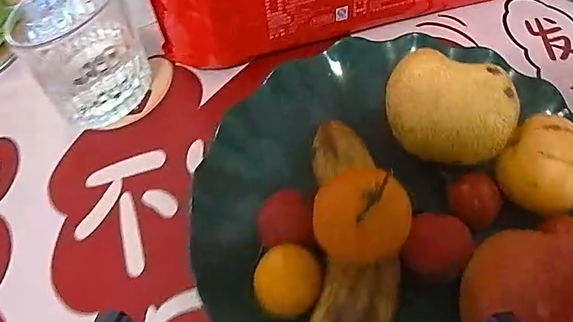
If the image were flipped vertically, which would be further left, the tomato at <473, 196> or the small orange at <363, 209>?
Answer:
the small orange
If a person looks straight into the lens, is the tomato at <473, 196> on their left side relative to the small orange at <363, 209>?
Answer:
yes
